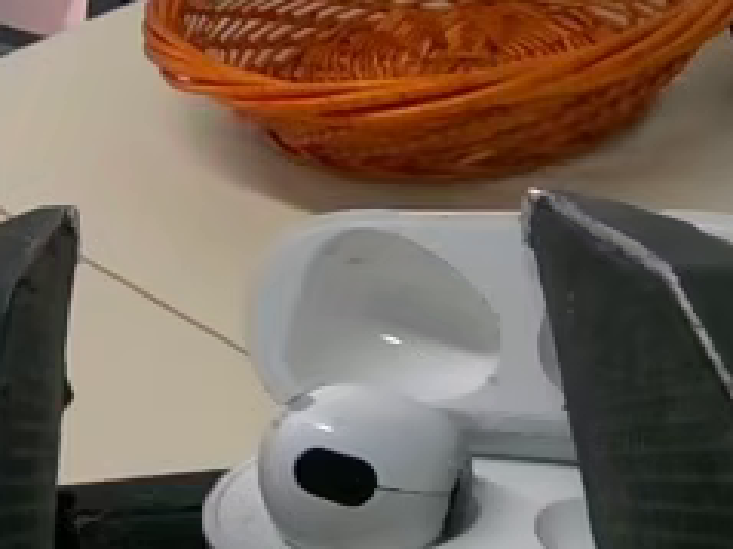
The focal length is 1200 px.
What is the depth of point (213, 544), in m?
0.113
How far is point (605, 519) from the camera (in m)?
0.085
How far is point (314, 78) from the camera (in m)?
0.593
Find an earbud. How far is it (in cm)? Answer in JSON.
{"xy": [363, 467], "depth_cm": 10.7}
